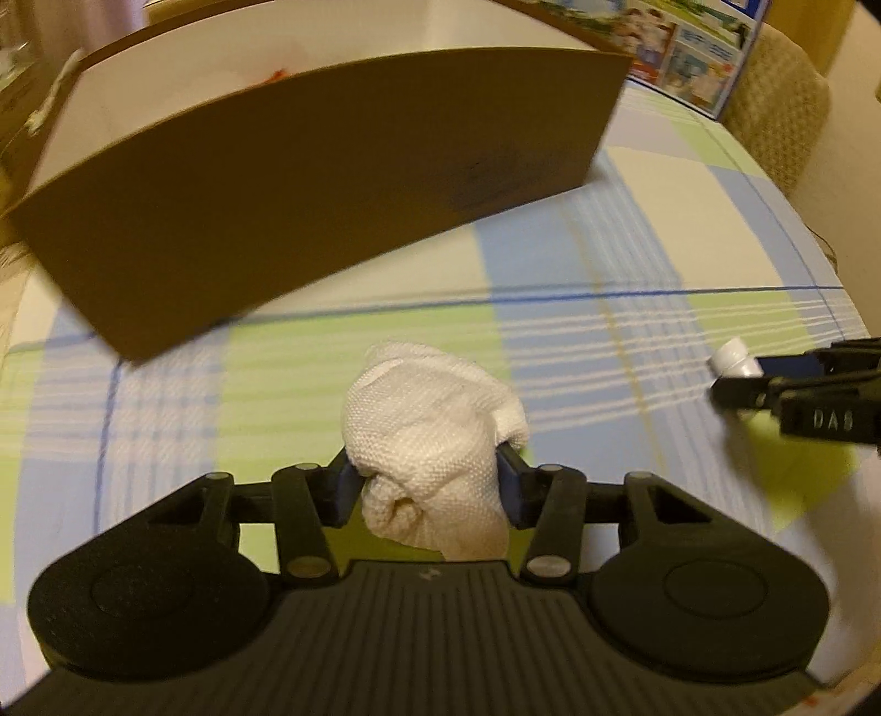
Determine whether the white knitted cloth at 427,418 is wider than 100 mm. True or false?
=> false
